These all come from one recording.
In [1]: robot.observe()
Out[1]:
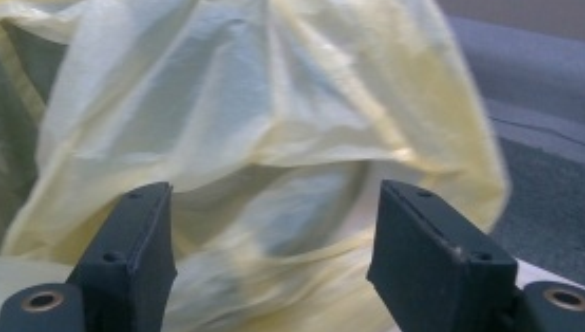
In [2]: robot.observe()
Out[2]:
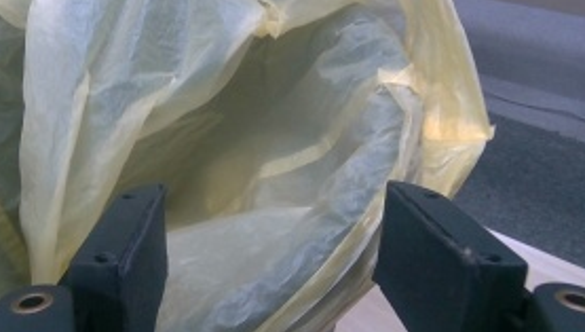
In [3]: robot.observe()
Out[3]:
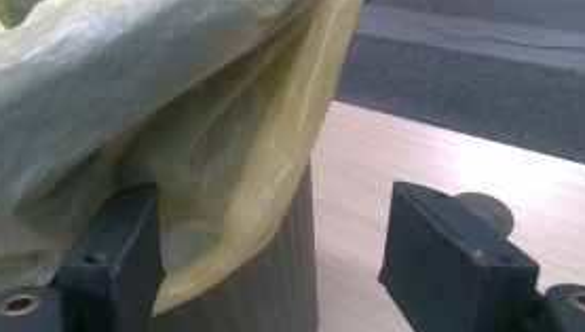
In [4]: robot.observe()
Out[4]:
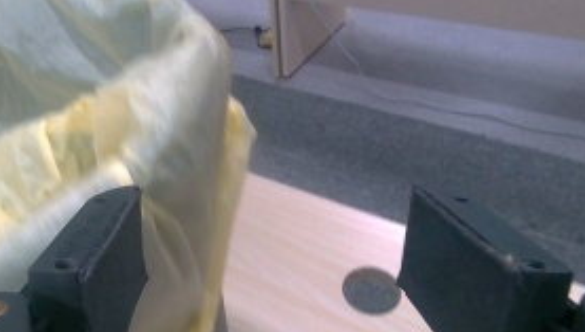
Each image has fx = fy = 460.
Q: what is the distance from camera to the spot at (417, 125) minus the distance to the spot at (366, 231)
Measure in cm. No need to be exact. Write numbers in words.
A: one hundred eighteen centimetres
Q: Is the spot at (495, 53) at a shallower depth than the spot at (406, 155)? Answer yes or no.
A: no
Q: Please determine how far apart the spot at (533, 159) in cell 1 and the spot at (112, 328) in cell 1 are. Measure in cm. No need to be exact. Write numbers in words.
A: one hundred sixty-three centimetres
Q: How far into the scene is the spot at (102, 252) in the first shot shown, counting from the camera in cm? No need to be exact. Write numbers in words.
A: seven centimetres
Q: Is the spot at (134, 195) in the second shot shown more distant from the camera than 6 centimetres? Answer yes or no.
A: yes
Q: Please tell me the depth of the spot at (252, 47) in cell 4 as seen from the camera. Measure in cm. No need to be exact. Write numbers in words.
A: two hundred eleven centimetres
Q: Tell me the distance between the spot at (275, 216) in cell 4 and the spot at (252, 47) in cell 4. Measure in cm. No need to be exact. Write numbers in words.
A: one hundred seventy-five centimetres
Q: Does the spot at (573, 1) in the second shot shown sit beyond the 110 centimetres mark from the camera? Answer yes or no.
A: yes
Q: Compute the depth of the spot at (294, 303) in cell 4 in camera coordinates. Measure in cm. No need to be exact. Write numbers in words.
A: forty centimetres
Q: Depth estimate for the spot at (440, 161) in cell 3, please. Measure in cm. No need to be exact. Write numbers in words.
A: forty-one centimetres
